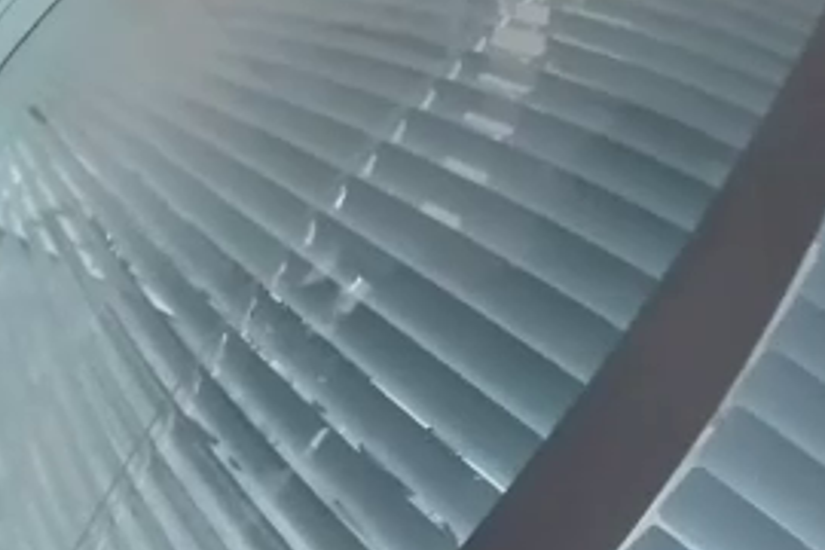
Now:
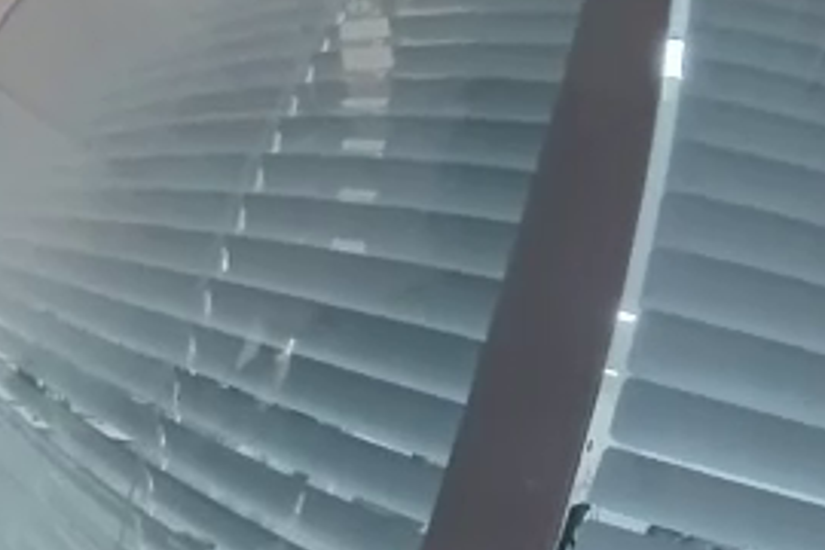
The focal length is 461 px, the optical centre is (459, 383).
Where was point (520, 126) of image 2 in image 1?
[653, 164]
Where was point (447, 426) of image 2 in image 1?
[471, 415]
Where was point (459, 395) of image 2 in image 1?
[497, 394]
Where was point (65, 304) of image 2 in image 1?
[158, 174]
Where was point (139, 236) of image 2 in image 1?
[248, 135]
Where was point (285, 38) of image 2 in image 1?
out of view
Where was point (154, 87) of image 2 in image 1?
out of view
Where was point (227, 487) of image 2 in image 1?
[252, 398]
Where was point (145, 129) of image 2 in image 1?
[286, 36]
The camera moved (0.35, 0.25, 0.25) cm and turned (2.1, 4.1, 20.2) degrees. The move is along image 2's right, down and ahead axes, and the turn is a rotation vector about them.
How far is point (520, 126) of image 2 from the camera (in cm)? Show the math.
Match in image 1: (653, 164)
Lens distortion: too large to triangulate
Depth by eye ~ 16.9 cm
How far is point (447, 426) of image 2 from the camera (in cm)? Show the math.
Match in image 1: (471, 415)
Lens distortion: small
With the camera's turn undone = (471, 415) rotated by (-2.1, -4.1, -20.2) degrees = (452, 431)
Disparity in x = 452 - 447 = 5 px, too small to triangulate
Depth by eye ~ 15.5 cm
